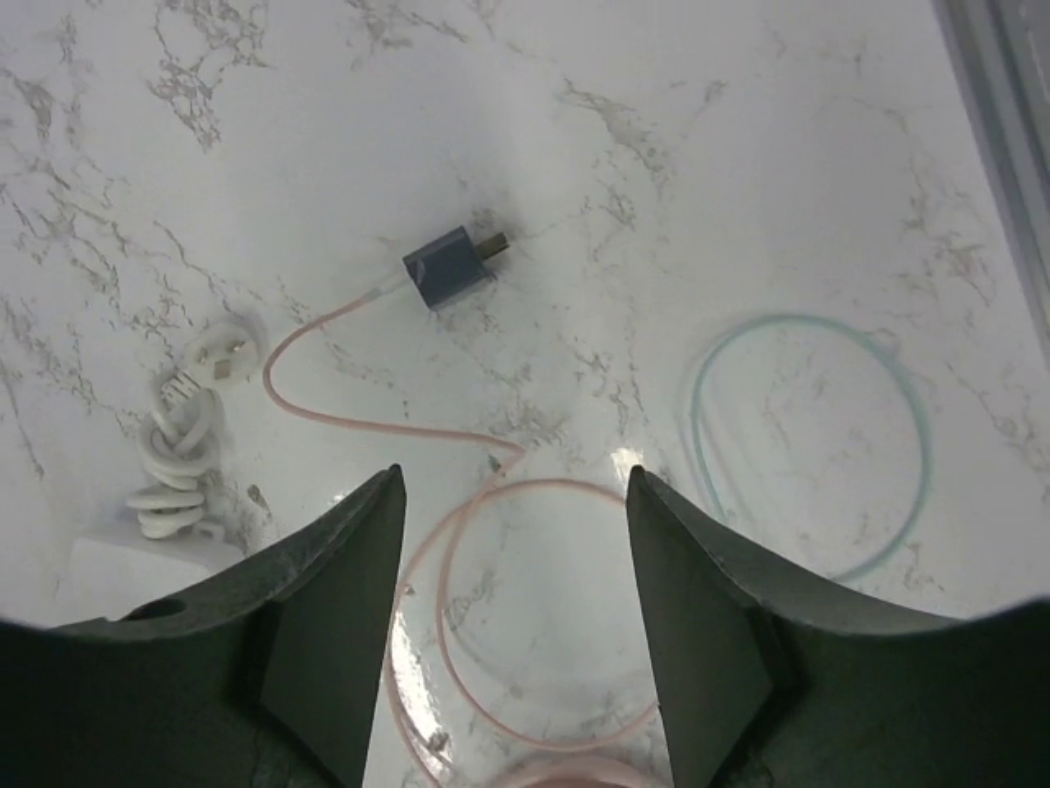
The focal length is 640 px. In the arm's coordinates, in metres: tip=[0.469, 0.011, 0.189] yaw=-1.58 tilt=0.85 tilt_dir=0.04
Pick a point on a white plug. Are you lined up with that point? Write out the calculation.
White plug: at (189, 434)
Going straight down, the gripper lands at: (537, 430)
Offset right in the picture ≈ -0.185 m
Offset up in the picture ≈ -0.003 m
Picture right, in the arm's axes = (cos(yaw), sin(yaw)) = (cos(-1.58), sin(-1.58)) = (-0.009, -1.000)
Picture up, in the arm's axes = (-sin(yaw), cos(yaw)) = (1.000, -0.009)
Move = offset right × picture right + offset up × picture up = -0.185 × (-0.009, -1.000) + (-0.003) × (1.000, -0.009) = (-0.001, 0.185) m
Target = tip + move = (0.469, 0.011) + (-0.001, 0.185) = (0.468, 0.196) m
Distance to move = √((-0.001)² + 0.185²) = 0.185 m
Lined up (within 0.02 m)? 0.185 ≥ 0.02, so no
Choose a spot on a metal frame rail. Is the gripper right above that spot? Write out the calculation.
Metal frame rail: at (1001, 99)
Going straight down, the gripper lands at: (537, 430)
Offset right in the picture ≈ 0.236 m
Offset up in the picture ≈ 0.166 m
Picture right, in the arm's axes = (cos(yaw), sin(yaw)) = (cos(-1.58), sin(-1.58)) = (-0.009, -1.000)
Picture up, in the arm's axes = (-sin(yaw), cos(yaw)) = (1.000, -0.009)
Move = offset right × picture right + offset up × picture up = 0.236 × (-0.009, -1.000) + 0.166 × (1.000, -0.009) = (0.164, -0.237) m
Target = tip + move = (0.469, 0.011) + (0.164, -0.237) = (0.633, -0.226) m
Distance to move = √(0.164² + (-0.237)²) = 0.288 m
Lined up (within 0.02 m)? 0.288 ≥ 0.02, so no
